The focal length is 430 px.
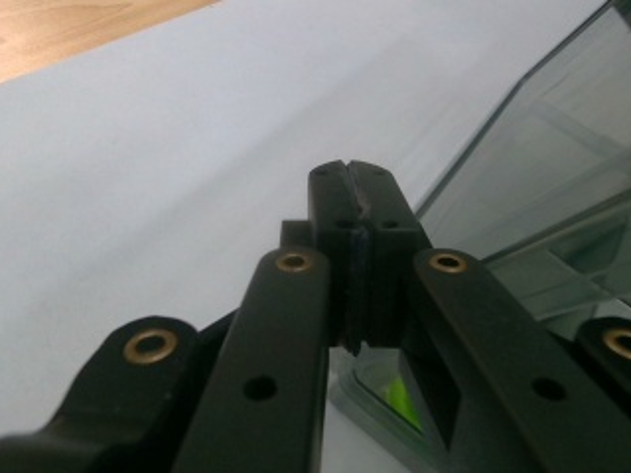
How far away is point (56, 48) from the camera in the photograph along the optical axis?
0.264 m

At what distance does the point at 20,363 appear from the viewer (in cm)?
15.2

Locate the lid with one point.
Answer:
[590,148]

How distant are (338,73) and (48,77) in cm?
16.5

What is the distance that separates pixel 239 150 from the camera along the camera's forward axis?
8.85 inches

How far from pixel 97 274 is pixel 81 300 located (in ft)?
0.039

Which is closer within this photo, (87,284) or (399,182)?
(87,284)

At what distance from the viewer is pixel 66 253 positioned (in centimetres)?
17.7

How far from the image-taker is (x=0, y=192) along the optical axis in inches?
7.29

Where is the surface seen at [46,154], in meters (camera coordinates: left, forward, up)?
(0.126, 0.200, 0.038)

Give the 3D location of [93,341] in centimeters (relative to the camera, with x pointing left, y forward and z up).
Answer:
(8.4, 16.1, -4.0)

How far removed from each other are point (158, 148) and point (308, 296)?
171 millimetres

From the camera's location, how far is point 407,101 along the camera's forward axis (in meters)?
0.276

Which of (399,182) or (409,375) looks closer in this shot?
(409,375)

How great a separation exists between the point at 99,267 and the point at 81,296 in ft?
0.046

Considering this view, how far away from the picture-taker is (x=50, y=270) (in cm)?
17.2

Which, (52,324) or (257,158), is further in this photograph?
(257,158)

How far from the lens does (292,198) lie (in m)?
0.216
